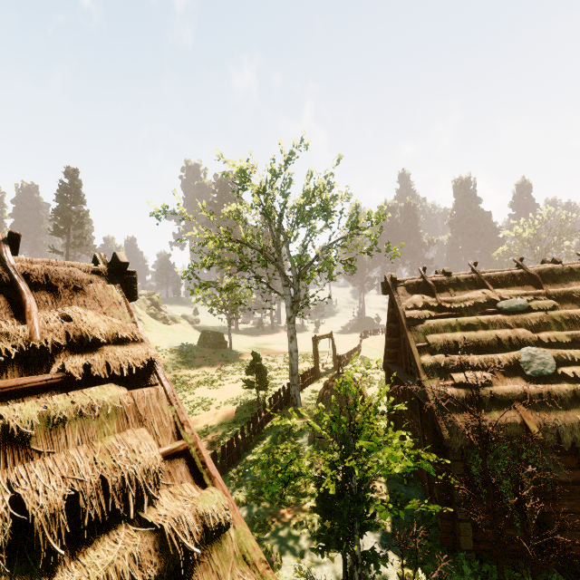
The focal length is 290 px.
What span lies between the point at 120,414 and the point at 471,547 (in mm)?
9457

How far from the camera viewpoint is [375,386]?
2286cm

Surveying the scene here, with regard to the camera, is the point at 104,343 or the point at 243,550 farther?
the point at 104,343

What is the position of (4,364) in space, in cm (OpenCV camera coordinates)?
(-299, 78, 304)

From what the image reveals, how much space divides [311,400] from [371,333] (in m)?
30.0

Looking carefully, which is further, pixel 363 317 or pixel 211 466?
pixel 363 317

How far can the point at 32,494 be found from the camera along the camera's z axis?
2.25 metres

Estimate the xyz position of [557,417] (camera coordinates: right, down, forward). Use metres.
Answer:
(6.84, 3.25, 7.41)

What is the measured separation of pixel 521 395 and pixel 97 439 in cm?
965

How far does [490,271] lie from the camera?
38.1ft

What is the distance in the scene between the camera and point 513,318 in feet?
31.8

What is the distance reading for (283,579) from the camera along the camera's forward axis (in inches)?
294

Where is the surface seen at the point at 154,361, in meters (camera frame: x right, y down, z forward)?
(-1.92, 1.01, 4.11)

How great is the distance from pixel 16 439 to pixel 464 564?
999 cm

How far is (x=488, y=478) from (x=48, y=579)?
7760 millimetres

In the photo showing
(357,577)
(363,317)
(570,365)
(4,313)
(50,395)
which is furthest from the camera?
(363,317)

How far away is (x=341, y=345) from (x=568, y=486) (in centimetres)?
3776

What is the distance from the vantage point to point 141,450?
2.90m

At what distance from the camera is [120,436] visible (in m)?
2.98

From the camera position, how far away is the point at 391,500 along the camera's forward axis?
999 centimetres

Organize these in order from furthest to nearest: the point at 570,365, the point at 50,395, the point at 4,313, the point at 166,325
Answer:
the point at 166,325 > the point at 570,365 > the point at 4,313 > the point at 50,395

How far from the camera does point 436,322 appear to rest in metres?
10.1

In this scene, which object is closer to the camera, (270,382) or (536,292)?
(536,292)
